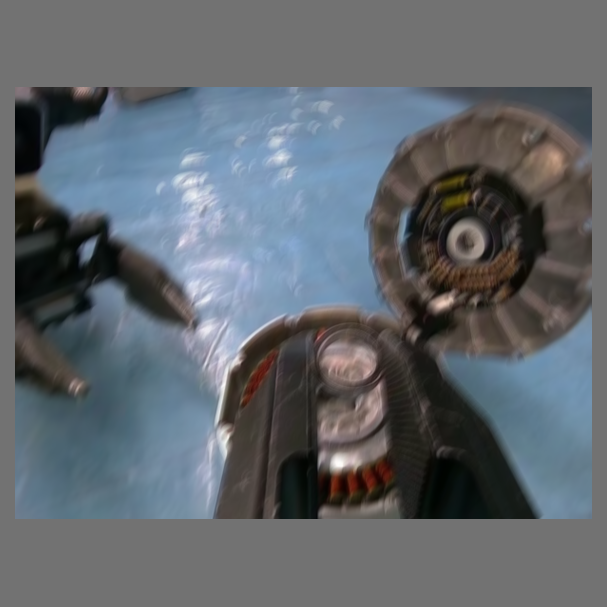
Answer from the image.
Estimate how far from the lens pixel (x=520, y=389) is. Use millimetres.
approximately 181 millimetres
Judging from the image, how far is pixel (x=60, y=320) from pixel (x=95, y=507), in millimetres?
approximately 89 millimetres
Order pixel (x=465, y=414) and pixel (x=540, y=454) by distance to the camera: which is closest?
pixel (x=465, y=414)
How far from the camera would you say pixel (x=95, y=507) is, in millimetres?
approximately 156 millimetres
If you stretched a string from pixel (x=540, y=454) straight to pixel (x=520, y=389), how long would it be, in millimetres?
approximately 33 millimetres
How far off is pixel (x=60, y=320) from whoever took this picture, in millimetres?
approximately 186 millimetres
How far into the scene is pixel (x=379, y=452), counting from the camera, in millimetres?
approximately 132 millimetres
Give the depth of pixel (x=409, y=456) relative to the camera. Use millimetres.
approximately 68 millimetres
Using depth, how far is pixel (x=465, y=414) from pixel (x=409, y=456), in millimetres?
approximately 13 millimetres
